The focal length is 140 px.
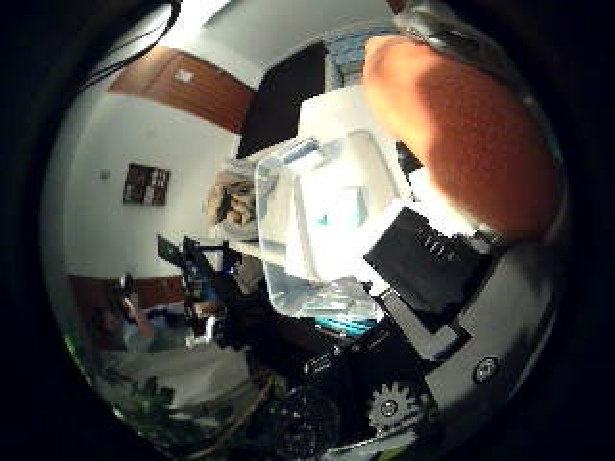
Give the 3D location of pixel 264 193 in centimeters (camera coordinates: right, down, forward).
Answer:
(-12.9, -10.8, 44.6)

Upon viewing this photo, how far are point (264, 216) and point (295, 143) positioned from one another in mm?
229

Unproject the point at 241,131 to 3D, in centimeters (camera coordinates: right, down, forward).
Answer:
(-128.6, -192.8, 245.6)

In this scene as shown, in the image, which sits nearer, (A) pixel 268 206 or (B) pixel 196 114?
(A) pixel 268 206

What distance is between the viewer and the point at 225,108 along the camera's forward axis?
6.713 ft

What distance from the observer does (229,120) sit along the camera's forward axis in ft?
7.19

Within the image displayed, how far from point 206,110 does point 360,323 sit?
11.057 feet

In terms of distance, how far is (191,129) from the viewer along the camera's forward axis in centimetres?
170.1

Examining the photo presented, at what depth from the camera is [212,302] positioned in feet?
2.20

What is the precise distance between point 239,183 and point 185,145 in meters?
1.89

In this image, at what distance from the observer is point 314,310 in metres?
0.32

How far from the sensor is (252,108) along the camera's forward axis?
2.36m

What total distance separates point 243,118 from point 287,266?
329.8 centimetres

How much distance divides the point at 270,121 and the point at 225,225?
6.376ft

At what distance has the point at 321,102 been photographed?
20.92 inches

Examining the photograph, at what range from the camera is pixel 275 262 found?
0.41m

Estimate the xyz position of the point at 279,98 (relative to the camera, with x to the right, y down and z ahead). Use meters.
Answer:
(-0.429, -2.171, 1.928)

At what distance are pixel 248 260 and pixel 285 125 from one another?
181.6 cm

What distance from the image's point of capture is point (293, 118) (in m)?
1.71

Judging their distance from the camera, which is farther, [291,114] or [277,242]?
[291,114]

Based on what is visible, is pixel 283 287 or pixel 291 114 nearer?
pixel 283 287
